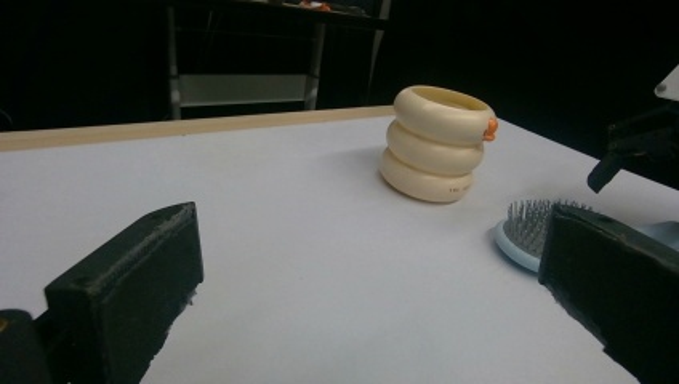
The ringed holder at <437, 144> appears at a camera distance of 329 millimeters.
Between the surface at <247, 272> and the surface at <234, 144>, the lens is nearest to the surface at <247, 272>.
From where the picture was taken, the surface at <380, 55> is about 1669 millimeters away.
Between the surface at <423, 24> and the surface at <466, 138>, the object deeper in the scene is the surface at <423, 24>.
